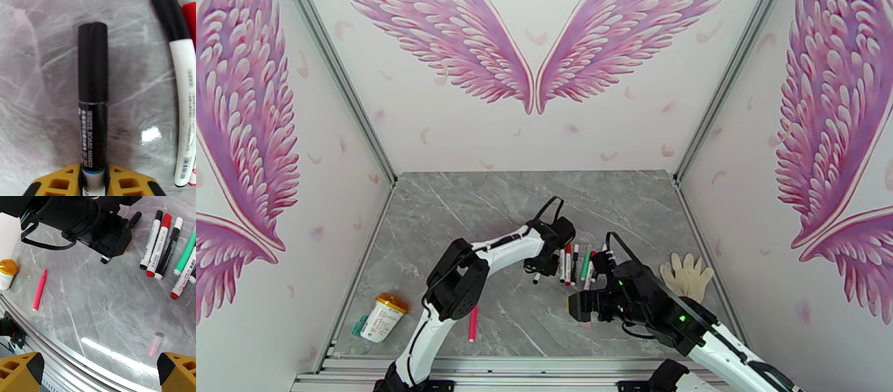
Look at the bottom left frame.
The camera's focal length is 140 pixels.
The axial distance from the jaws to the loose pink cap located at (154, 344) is 9 cm.
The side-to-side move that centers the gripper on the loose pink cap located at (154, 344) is 9 cm to the right.
